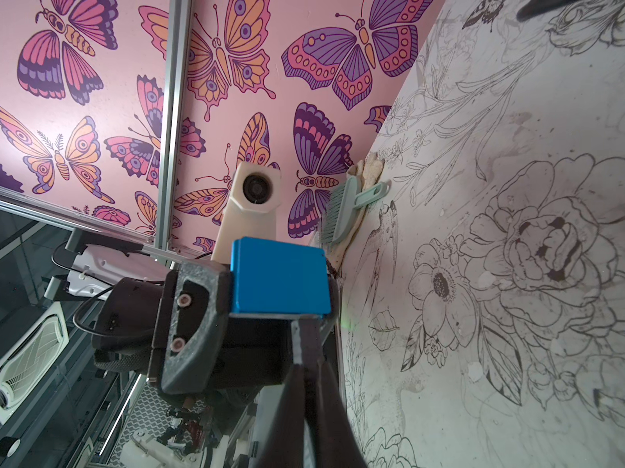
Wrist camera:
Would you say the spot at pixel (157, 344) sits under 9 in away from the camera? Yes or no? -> yes
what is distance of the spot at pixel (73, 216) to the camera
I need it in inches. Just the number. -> 27.5
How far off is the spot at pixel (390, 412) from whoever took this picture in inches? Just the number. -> 9.5
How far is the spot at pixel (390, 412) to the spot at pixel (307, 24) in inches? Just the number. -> 21.6
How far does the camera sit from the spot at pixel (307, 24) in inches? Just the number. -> 18.1
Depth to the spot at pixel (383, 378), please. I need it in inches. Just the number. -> 10.4
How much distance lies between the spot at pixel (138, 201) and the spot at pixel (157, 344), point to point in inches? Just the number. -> 25.6
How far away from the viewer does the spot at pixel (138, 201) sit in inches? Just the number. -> 26.5
